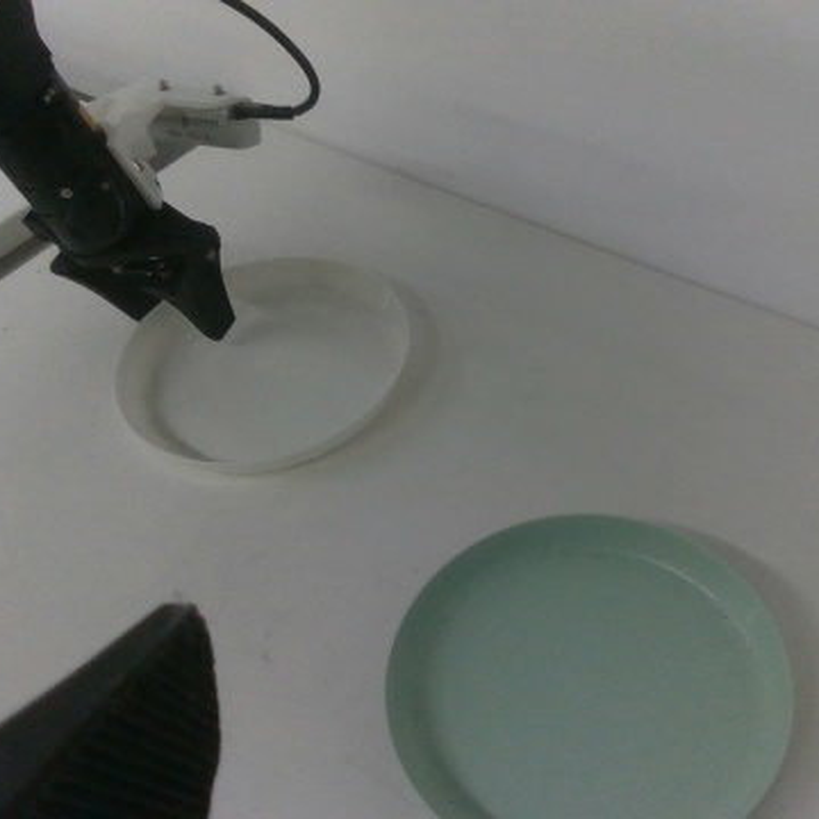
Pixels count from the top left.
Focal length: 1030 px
With 0.2m more along my pointing direction, would I still be short of the mint bowl at (x=592, y=669)? Write 1 for yes and 0 for no.
1
Is the mint bowl at (x=592, y=669) leftward or rightward of the gripper?
right
